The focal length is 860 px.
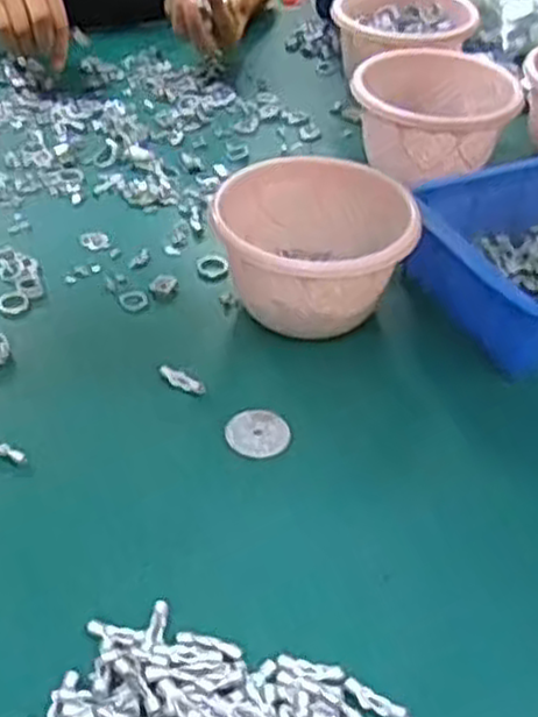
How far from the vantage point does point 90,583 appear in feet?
1.584

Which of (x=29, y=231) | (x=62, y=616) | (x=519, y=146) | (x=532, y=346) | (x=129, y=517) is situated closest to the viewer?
(x=62, y=616)

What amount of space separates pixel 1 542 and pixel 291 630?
18.1cm

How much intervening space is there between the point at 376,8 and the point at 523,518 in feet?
2.145

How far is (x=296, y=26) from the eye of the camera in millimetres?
1129

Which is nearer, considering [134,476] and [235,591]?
[235,591]

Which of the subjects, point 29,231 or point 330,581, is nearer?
point 330,581

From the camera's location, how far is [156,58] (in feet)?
3.406

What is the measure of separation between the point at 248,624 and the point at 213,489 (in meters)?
0.100

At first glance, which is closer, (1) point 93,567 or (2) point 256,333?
(1) point 93,567

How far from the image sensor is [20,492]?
533mm

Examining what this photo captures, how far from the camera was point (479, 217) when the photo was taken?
0.742m

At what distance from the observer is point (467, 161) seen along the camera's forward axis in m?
0.805

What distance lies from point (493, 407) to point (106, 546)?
291mm

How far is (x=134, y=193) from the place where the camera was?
80.9 centimetres

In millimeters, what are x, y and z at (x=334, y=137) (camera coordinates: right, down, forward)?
(68, -227, 916)

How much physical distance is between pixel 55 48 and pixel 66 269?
318 mm

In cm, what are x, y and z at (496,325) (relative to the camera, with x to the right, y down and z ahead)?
(16.5, -2.3, 63.6)

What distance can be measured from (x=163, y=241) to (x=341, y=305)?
0.661ft

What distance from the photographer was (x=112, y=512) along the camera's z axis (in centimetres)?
52.3

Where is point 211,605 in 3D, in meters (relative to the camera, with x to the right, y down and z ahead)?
(-0.032, 0.139, 0.477)

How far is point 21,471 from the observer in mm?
545

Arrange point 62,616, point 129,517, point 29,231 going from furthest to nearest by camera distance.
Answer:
point 29,231, point 129,517, point 62,616
